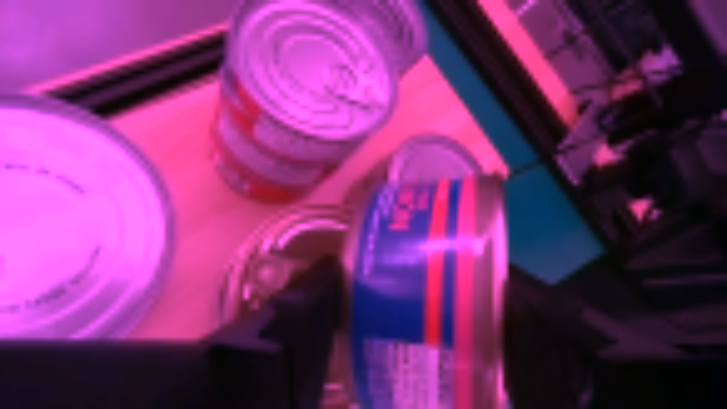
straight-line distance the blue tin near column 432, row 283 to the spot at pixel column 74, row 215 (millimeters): 111
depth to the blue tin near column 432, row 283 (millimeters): 89
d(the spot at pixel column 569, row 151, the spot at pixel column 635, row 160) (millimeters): 81
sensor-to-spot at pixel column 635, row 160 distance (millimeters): 444
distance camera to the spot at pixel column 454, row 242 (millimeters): 91
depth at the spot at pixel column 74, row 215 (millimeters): 113
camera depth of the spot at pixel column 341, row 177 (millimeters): 279
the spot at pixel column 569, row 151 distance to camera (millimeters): 506
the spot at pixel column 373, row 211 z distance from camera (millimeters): 106
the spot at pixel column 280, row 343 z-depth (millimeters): 58
